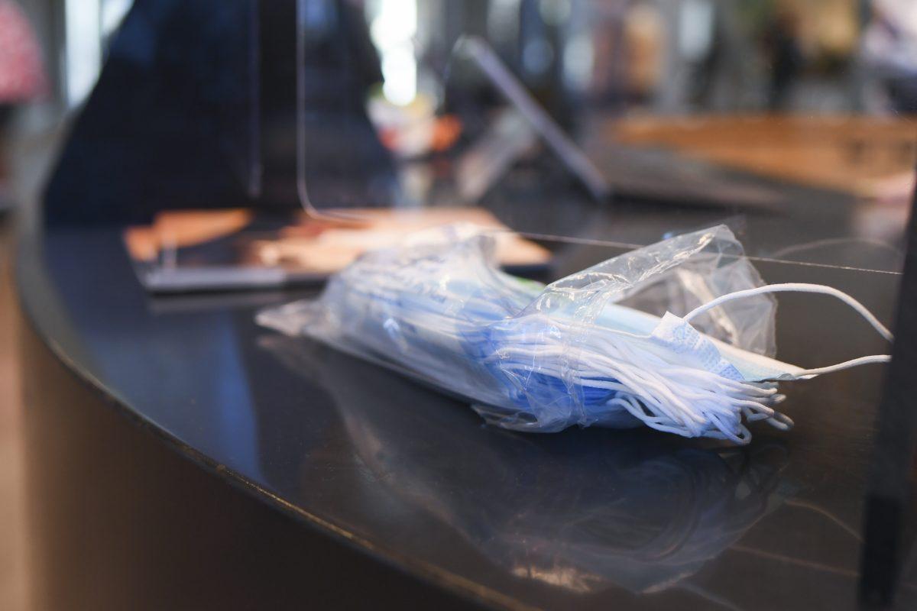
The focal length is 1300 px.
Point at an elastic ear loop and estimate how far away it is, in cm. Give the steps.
Position in the image: (808, 289)
Endpoints: (691, 309), (891, 341)
Apparent span = sqrt((891 - 691)^2 + (341 - 309)^2) = 203 px
Real span ≈ 7.5 cm
Depth = focal length * real span / apparent span = 1300 * 7.5 / 203 = 48.0 cm
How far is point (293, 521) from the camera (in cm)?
44.0
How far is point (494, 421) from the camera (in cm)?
52.0
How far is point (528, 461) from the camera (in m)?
0.48
